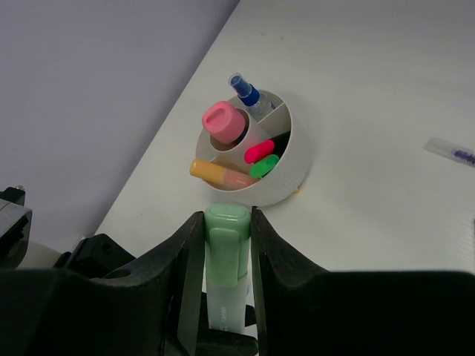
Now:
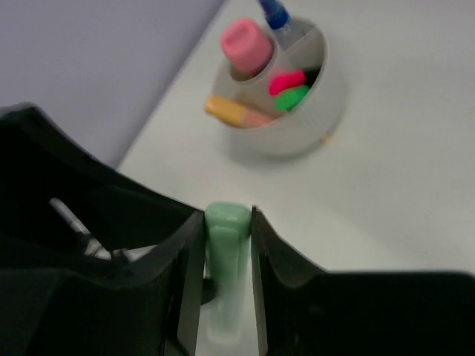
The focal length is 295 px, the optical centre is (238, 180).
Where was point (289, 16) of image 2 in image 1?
[260, 94]
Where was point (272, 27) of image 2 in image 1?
[246, 104]
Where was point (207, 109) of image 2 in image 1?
[192, 173]
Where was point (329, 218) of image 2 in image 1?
hidden
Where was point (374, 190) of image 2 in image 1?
[339, 238]
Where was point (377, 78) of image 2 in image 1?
[338, 136]
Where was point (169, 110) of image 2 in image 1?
[156, 157]
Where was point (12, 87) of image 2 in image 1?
[8, 146]
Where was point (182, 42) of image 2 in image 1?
[165, 93]
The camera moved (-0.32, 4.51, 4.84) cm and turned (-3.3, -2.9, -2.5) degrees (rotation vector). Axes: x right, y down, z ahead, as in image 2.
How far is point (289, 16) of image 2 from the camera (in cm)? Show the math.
Same point in image 1: (260, 94)
Lens distortion: small
Without the rotation = (260, 94) rotated by (3.3, 2.9, 2.5) degrees = (280, 76)
Shift in y = 76 − 16 = 60 px
Pixels from centre = 76 − 180 = -104 px
Depth = (focal length × move down − pixels from centre × move ahead) ÷ shift = (295 × 4.51 − (-104) × 4.84) ÷ 60 = (1330.45 − (-503.36)) ÷ 60 = 1833.81 ÷ 60 = 30.6 cm
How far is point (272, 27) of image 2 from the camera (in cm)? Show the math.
Same point in image 1: (246, 104)
Lens distortion: small
Without the rotation = (246, 104) rotated by (3.3, 2.9, 2.5) degrees = (265, 86)
Shift in y = 86 − 27 = 59 px
Pixels from centre = 86 − 180 = -94 px
Depth = (focal length × move down − pixels from centre × move ahead) ÷ shift = (295 × 4.51 − (-94) × 4.84) ÷ 59 = (1330.45 − (-454.96)) ÷ 59 = 1785.41 ÷ 59 = 30.3 cm
